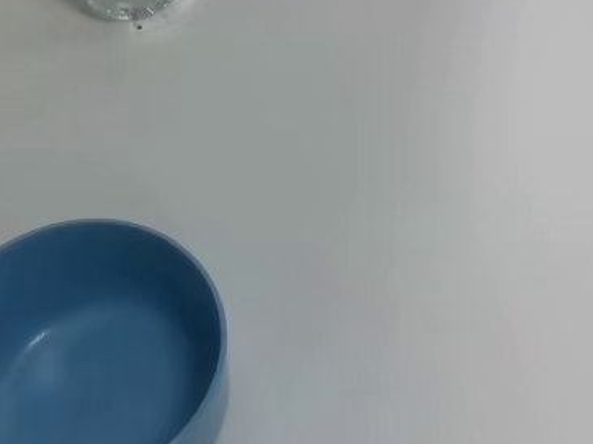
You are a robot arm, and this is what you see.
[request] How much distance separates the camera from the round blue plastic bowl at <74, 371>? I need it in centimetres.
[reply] The camera is 40.3 cm from the round blue plastic bowl at <74, 371>.
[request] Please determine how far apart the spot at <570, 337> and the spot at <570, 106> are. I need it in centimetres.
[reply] Around 12.8 cm.
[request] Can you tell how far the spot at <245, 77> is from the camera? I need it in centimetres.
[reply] It's roughly 50.8 cm from the lens.
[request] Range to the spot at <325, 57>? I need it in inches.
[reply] The camera is 20.2 in from the spot at <325, 57>.
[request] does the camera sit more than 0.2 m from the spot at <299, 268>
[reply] Yes.
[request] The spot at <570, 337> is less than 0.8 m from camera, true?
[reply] Yes.
